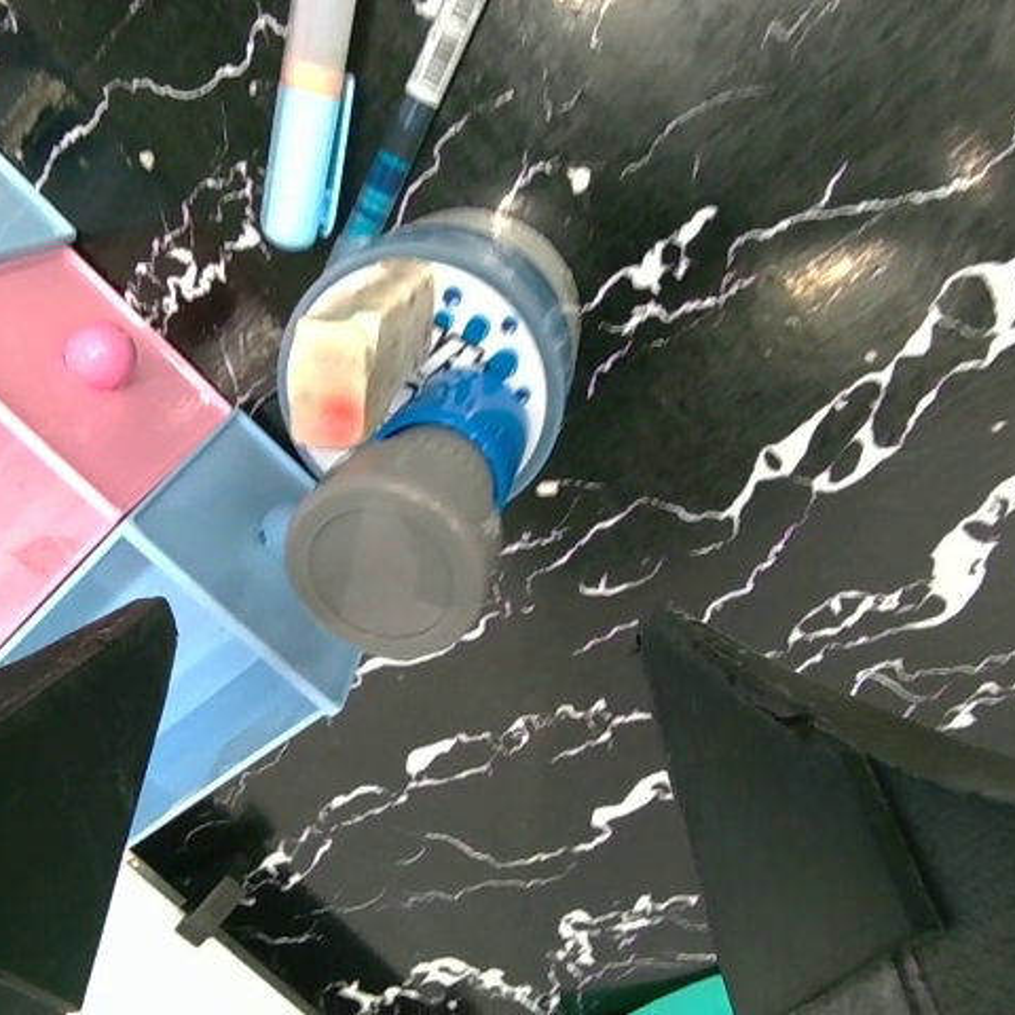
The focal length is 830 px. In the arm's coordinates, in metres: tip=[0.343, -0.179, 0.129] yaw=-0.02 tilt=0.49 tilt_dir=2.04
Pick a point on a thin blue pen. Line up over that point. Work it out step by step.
Thin blue pen: at (451, 32)
Spot straight below the gripper: (409, 622)
Error right in the picture: about -0.018 m, ignoring height (the point only appears right of the landing spot because of the viewpoint)
Error up in the picture: about 0.105 m
Picture right, in the arm's axes = (cos(yaw), sin(yaw)) = (cos(-0.02), sin(-0.02)) = (1.000, -0.020)
Picture up, in the arm's axes = (-sin(yaw), cos(yaw)) = (0.020, 1.000)
Move = error right * picture right + error up * picture up = -0.018 * (1.000, -0.020) + 0.105 * (0.020, 1.000) = (-0.016, 0.105) m
Goal = tip + move = (0.343, -0.179) + (-0.016, 0.105) = (0.327, -0.074) m
Distance to move = sqrt((-0.016)^2 + 0.105^2) = 0.106 m
Already lined up (within 0.02 m)? 0.106 >= 0.02, so no
